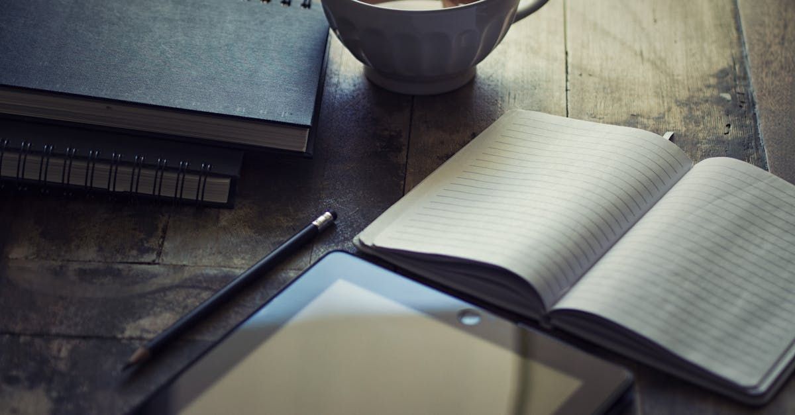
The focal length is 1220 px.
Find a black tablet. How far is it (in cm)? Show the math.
Location: (385, 355)
Opposite edges: (158, 391), (627, 375)
Size in pixels = sqrt((627 - 158)**2 + (391 - 375)**2) = 469 px
Real size ~ 23.8 cm
Distance = focal length * real size / size in pixels = 1220 * 23.8 / 469 = 61.9 cm
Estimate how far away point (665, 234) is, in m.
0.661
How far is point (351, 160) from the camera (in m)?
0.765
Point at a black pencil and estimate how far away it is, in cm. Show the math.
Location: (231, 288)
Opposite edges: (122, 368), (336, 214)
Size in pixels = sqrt((336 - 122)**2 + (368 - 214)**2) = 264 px
Real size ~ 14.5 cm
Distance = focal length * real size / size in pixels = 1220 * 14.5 / 264 = 67.0 cm
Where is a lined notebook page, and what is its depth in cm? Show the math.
Location: (533, 196)
Opposite edges: (359, 237), (688, 161)
Size in pixels = sqrt((688 - 359)**2 + (237 - 161)**2) = 338 px
Real size ~ 19.3 cm
Distance = focal length * real size / size in pixels = 1220 * 19.3 / 338 = 69.7 cm
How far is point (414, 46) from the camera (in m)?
0.751
